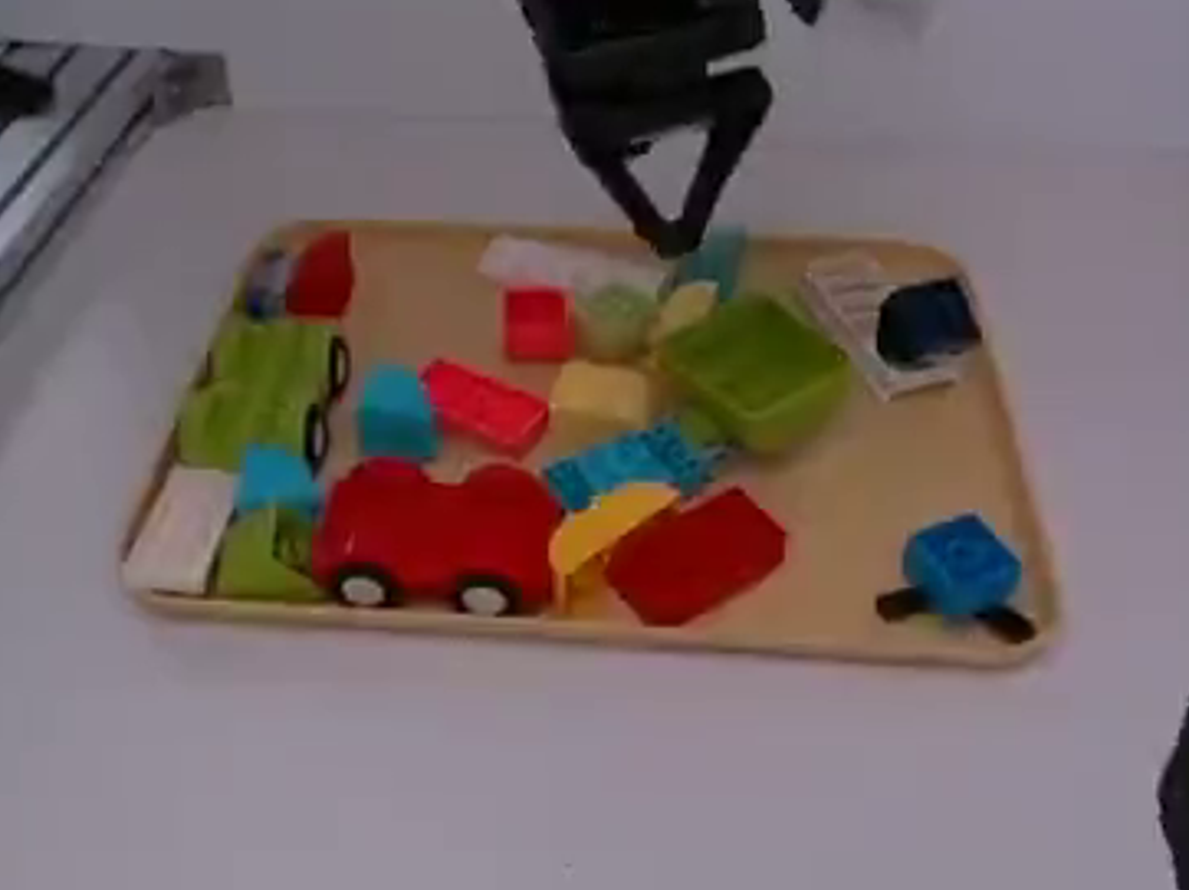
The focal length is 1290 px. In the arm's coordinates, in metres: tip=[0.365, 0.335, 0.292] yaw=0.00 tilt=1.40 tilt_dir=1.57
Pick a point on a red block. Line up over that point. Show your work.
Red block: pixel (704, 553)
Spot straight below the gripper: below the image
Offset right in the image ≈ 0.058 m
Offset up in the image ≈ 0.295 m
Image right, in the arm's axes = (cos(yaw), sin(yaw)) = (cos(0.00), sin(0.00)) = (1.000, 0.000)
Image up, in the arm's axes = (-sin(yaw), cos(yaw)) = (0.000, 1.000)
Move = offset right × image right + offset up × image up = 0.058 × (1.000, 0.000) + 0.295 × (0.000, 1.000) = (0.058, 0.295) m
Goal = tip + move = (0.365, 0.335) + (0.058, 0.295) = (0.423, 0.630) m
Distance to move = √(0.058² + 0.295²) = 0.301 m
Lined up before moving (within 0.02 m)? 0.301 ≥ 0.02, so no
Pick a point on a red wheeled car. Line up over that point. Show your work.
Red wheeled car: pixel (399, 536)
Spot straight below the gripper: below the image
Offset right in the image ≈ -0.061 m
Offset up in the image ≈ 0.295 m
Image right, in the arm's axes = (cos(yaw), sin(yaw)) = (cos(0.00), sin(0.00)) = (1.000, 0.000)
Image up, in the arm's axes = (-sin(yaw), cos(yaw)) = (0.000, 1.000)
Move = offset right × image right + offset up × image up = -0.061 × (1.000, 0.000) + 0.295 × (0.000, 1.000) = (-0.061, 0.295) m
Goal = tip + move = (0.365, 0.335) + (-0.061, 0.295) = (0.304, 0.630) m
Distance to move = √((-0.061)² + 0.295²) = 0.301 m
Lined up before moving (within 0.02 m)? 0.301 ≥ 0.02, so no
